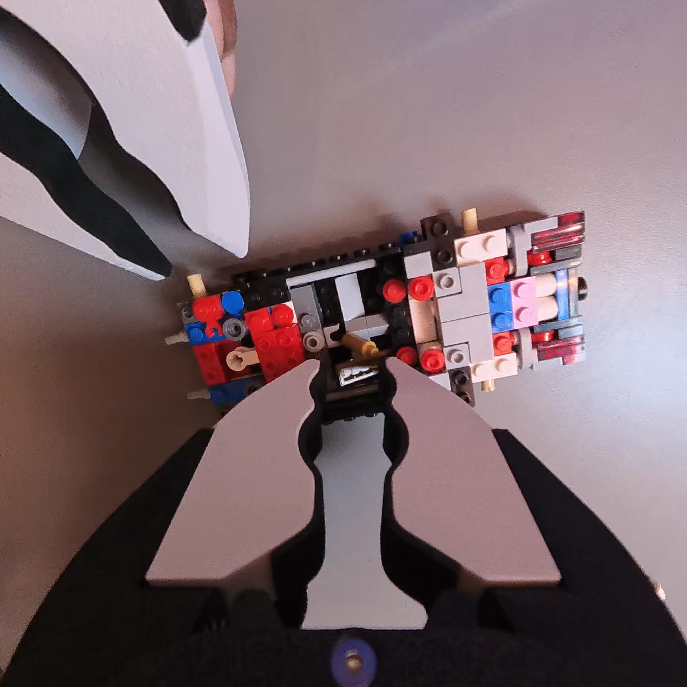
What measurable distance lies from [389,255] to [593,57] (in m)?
0.086

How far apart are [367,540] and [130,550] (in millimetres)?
136

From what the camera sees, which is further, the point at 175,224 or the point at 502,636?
the point at 175,224

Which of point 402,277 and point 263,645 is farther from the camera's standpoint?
point 402,277

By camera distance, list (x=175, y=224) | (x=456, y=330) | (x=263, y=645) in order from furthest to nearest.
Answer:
(x=175, y=224)
(x=456, y=330)
(x=263, y=645)

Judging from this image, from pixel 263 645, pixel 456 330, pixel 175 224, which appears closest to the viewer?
pixel 263 645

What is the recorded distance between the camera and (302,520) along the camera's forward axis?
2.72 inches

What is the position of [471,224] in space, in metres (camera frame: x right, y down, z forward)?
(0.041, -0.037, 0.130)

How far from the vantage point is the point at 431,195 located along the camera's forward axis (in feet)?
0.467

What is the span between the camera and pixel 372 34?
5.24 inches

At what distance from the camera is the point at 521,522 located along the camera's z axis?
0.068 m

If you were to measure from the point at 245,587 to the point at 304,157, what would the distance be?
0.131m

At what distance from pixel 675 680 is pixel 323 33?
172 millimetres

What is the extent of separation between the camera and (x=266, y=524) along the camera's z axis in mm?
69

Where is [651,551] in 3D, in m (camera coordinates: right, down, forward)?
(0.144, 0.098, 0.169)

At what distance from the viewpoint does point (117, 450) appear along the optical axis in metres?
0.174

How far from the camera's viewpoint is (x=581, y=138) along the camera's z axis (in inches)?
5.32

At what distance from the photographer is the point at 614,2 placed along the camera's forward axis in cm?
12.7

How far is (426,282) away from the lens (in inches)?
4.97

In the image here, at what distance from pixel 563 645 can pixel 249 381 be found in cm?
12.0

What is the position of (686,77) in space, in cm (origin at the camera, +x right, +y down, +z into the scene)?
(10.7, -8.1, 13.0)

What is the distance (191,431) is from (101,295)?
64mm
